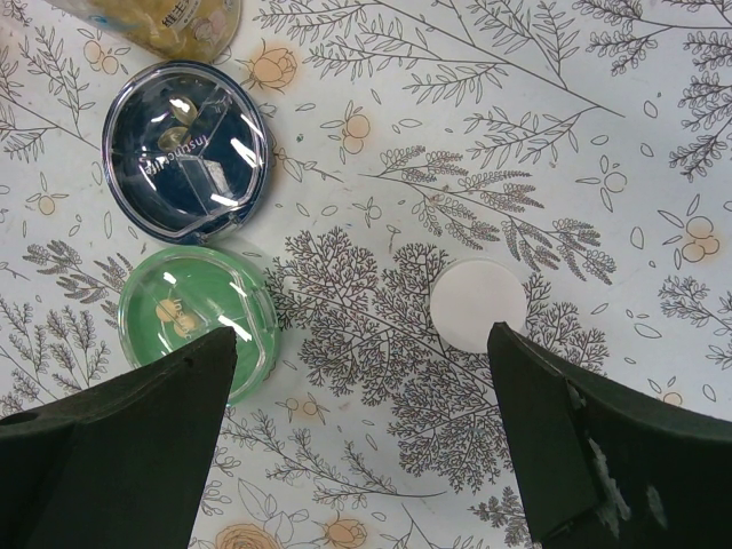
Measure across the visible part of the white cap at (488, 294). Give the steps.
Actual size ≈ 3.8 cm
Opposite edges: (437, 328), (516, 277)
Size in pixels = sqrt((516 - 437)^2 + (328 - 277)^2) = 94 px
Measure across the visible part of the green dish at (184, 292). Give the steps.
Actual size ≈ 7.5 cm
Opposite edges: (123, 288), (278, 347)
Size in pixels = sqrt((278 - 123)^2 + (347 - 288)^2) = 166 px
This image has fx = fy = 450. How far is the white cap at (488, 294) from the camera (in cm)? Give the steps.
Depth = focal length * actual size / size in pixels = 450 * 3.8 / 94 = 18.2 cm
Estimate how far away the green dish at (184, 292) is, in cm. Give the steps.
Depth = focal length * actual size / size in pixels = 450 * 7.5 / 166 = 20.3 cm
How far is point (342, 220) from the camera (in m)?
0.197
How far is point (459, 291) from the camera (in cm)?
18.3
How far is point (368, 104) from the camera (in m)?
0.188
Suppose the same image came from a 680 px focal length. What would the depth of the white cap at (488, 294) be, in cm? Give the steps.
Depth = focal length * actual size / size in pixels = 680 * 3.8 / 94 = 27.5 cm
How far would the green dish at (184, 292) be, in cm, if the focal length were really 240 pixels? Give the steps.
Depth = focal length * actual size / size in pixels = 240 * 7.5 / 166 = 10.8 cm
